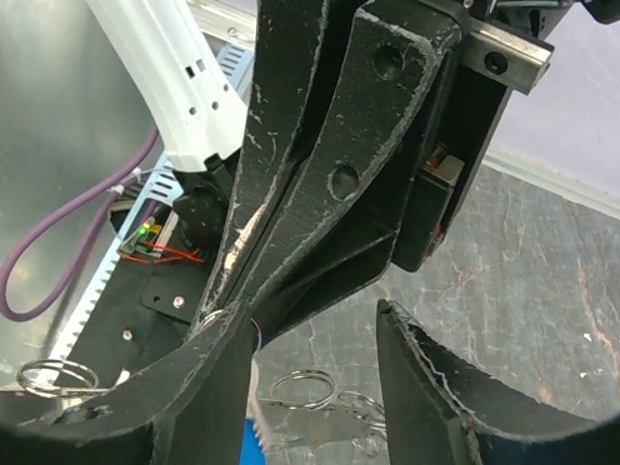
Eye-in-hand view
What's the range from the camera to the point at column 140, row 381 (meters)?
~0.09 m
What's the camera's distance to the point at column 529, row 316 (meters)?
~0.59 m
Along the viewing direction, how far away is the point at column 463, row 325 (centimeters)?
~57 cm
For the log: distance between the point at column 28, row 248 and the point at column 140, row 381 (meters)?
~0.47 m
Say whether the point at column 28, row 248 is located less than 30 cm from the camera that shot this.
no
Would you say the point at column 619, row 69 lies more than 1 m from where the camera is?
no
